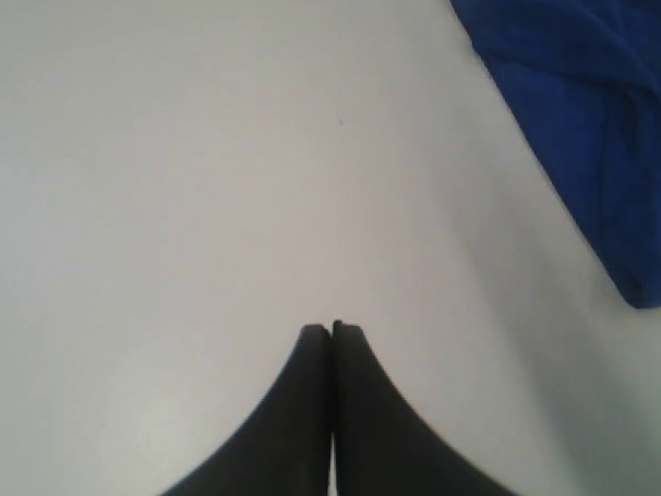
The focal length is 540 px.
Q1. Depth to the towel near (587, 116), please.
A1. 40 cm.

Q2. The spot at pixel (127, 23) or the spot at pixel (446, 251): which one is nearer the camera?
A2. The spot at pixel (446, 251) is nearer.

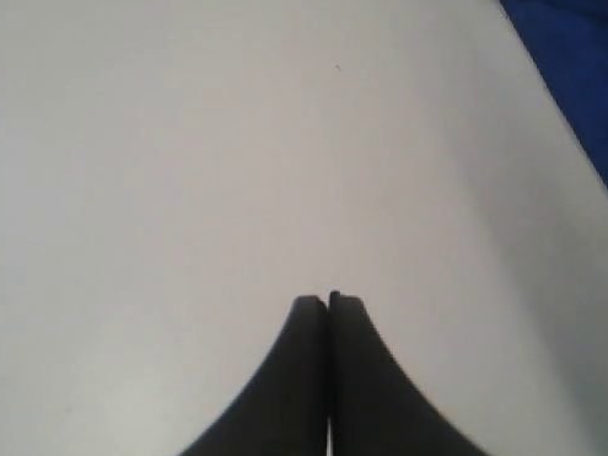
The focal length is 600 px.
Q3. Depth to the spot at pixel (335, 272), please.
A3. 38 cm.

Q4. The spot at pixel (7, 419) or the spot at pixel (268, 7): which one is nearer the camera?
A4. The spot at pixel (7, 419) is nearer.

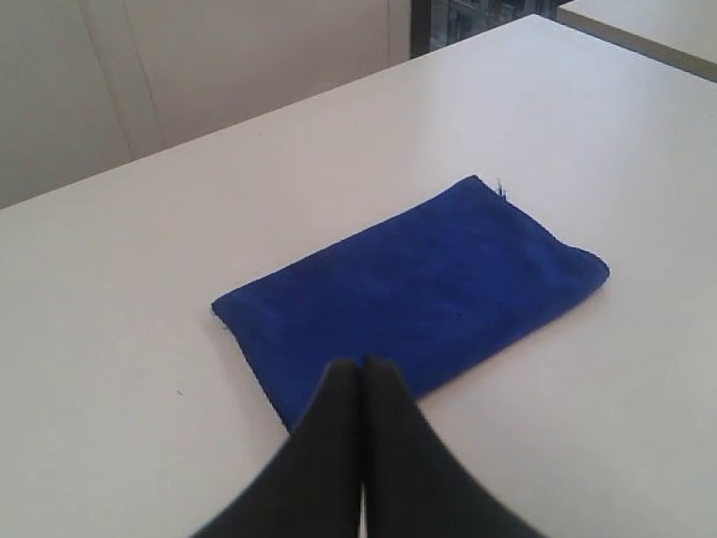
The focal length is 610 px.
Q5. Depth to the towel near (416, 288), please.
A5. 52 cm.

Q6. The spot at pixel (303, 301) or the spot at pixel (503, 57): which one is nearer the camera?
A6. The spot at pixel (303, 301) is nearer.

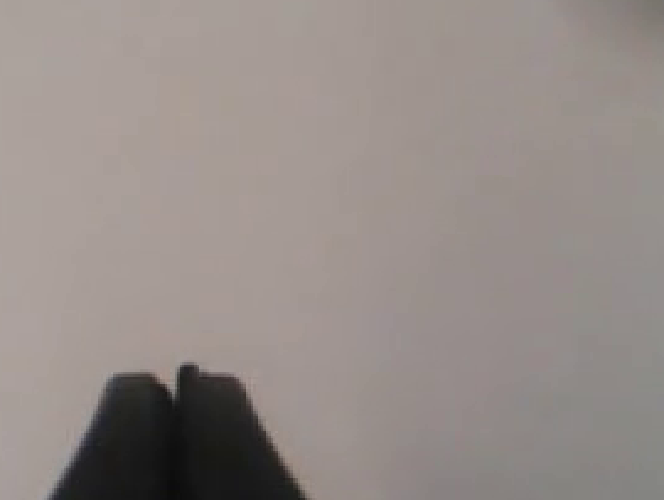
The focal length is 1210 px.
Q7. Depth to the spot at pixel (205, 60), please.
A7. 34 cm.

Q8. The spot at pixel (328, 368) or the spot at pixel (316, 156): which one is nearer the camera?
A8. The spot at pixel (328, 368) is nearer.

